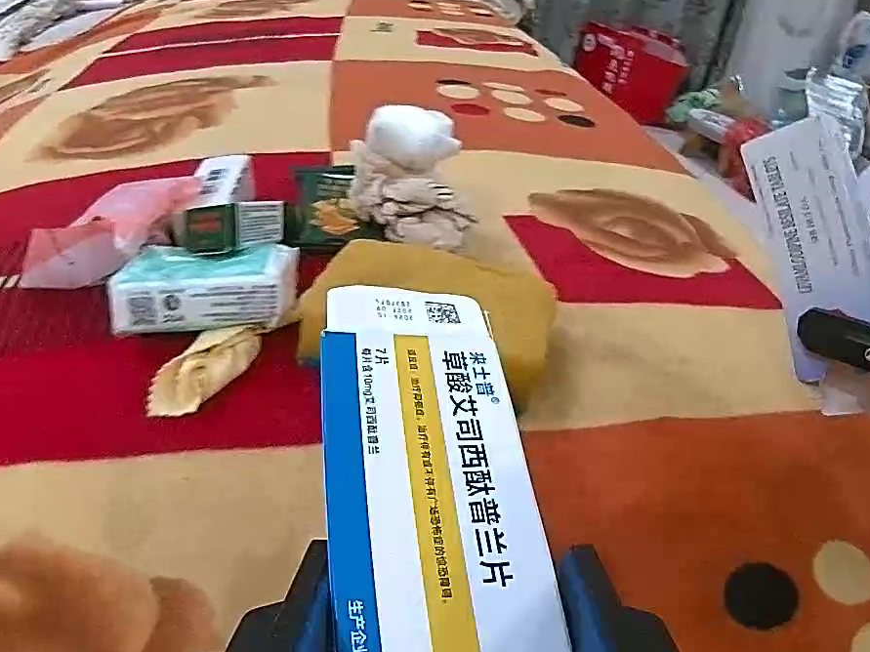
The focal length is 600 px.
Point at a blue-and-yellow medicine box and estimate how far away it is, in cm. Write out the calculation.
Location: (441, 550)
Edge pixels: (329, 575), (548, 546)
Size in the image = √((548 − 329)² + (575 − 546)²) = 221 px
Real size ≈ 4.1 cm
Distance = focal length × real size / size in the image = 600 × 4.1 / 221 = 11.1 cm
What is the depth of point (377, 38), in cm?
63.9
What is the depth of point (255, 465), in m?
0.208
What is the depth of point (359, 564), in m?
0.104
